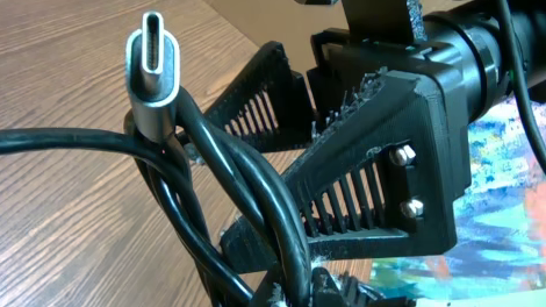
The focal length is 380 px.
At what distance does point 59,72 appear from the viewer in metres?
0.560

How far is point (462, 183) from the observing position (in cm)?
12.4

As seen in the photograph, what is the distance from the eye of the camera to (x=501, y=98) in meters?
0.176

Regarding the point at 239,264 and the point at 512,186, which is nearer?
the point at 239,264

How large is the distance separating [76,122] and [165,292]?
0.256 m

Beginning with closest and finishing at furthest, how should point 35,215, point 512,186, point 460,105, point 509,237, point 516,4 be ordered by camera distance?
point 460,105 < point 516,4 < point 35,215 < point 512,186 < point 509,237

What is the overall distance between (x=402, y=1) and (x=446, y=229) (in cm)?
8.9

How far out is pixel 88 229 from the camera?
0.455 m

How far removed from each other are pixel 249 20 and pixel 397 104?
81.2cm

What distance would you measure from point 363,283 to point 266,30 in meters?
0.575

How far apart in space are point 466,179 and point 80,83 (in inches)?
22.42

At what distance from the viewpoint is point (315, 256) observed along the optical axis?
129 millimetres

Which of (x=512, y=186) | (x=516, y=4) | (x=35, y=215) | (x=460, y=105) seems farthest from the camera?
(x=512, y=186)

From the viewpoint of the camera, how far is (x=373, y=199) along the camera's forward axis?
5.09 inches

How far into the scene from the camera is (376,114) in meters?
0.110

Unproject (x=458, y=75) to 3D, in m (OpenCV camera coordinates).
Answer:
(0.056, -0.024, 0.109)

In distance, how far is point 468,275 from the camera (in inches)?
40.68

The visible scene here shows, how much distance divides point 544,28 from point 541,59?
1.5cm

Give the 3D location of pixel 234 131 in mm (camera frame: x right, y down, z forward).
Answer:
(-21, -12, 213)

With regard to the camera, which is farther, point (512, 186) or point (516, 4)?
point (512, 186)

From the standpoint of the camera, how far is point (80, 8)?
2.158 ft

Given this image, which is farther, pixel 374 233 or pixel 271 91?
pixel 271 91

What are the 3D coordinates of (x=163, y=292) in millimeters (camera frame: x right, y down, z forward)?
(-127, 162, 455)
